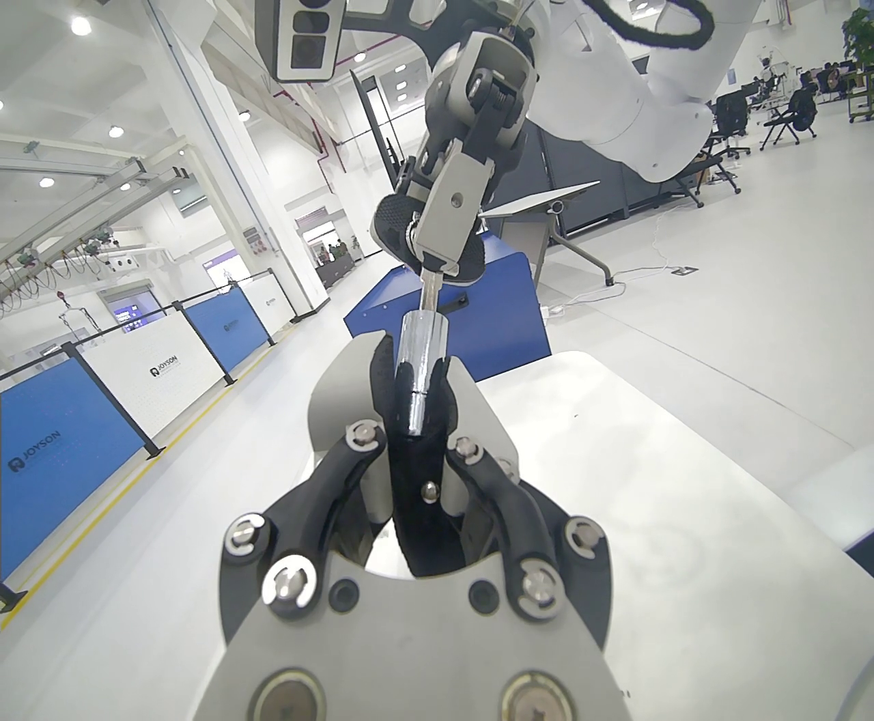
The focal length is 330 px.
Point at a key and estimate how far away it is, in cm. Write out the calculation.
Pixel: (429, 291)
Opposite edges: (430, 310), (431, 272)
Span in pixels = √((431 - 430)² + (310 - 272)²) = 38 px
Real span ≈ 1.8 cm
Distance from the camera = focal length × real span / span in pixels = 330 × 1.8 / 38 = 15.6 cm
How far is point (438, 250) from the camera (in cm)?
14.5
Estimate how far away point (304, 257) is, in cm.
666.8
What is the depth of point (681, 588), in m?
0.255
